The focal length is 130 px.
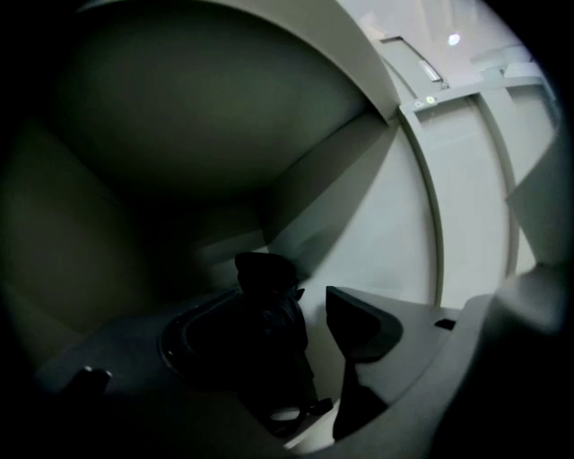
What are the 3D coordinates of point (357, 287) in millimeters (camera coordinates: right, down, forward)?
(124, 102, 204)

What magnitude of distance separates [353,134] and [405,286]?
207 millimetres

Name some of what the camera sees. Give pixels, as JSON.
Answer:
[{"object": "dark folded umbrella", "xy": [265, 337]}]

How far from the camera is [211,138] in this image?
8.5 centimetres

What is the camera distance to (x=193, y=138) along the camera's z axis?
76 mm

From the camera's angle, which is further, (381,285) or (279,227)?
(279,227)

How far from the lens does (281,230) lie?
32.6cm

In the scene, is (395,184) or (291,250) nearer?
(395,184)

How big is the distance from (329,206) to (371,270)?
0.389 feet

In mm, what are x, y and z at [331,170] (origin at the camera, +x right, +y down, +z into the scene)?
(67, -82, 180)

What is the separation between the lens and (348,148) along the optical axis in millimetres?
149

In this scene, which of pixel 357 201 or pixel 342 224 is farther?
pixel 342 224

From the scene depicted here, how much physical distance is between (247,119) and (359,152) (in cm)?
13.5

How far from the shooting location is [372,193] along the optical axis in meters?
0.150

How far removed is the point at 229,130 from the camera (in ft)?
0.276

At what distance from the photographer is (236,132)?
89 millimetres

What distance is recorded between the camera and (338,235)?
20.9 cm

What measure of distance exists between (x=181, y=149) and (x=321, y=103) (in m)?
0.115
